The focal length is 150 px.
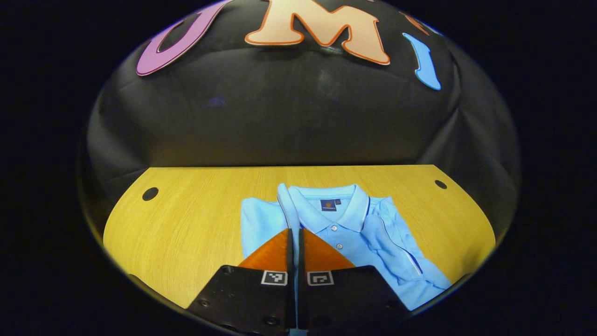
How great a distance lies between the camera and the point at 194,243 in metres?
0.150

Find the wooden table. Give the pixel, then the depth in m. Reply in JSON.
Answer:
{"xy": [186, 219], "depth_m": 0.185}

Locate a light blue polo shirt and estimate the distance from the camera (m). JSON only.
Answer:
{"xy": [345, 228], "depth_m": 0.193}

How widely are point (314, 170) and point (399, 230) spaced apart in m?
0.234

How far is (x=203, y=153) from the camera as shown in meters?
0.291

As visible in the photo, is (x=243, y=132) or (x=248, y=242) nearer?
(x=248, y=242)

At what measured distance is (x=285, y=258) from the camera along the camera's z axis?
8.7 centimetres

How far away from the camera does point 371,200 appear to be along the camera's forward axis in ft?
0.814

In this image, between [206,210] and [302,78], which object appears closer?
[206,210]

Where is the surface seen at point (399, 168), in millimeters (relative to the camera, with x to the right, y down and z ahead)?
(312, -7, 382)

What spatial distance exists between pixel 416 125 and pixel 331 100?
0.293 m

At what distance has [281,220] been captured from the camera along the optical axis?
0.672ft

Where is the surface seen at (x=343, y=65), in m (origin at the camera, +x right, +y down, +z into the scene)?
(0.093, -0.241, 0.221)

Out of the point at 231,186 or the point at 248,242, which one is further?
the point at 231,186

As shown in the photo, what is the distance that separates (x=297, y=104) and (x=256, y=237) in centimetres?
26.7

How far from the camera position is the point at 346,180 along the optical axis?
316mm

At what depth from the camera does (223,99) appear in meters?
0.230

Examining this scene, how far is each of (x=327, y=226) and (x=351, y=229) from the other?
0.124 ft

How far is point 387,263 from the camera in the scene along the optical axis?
0.424 feet
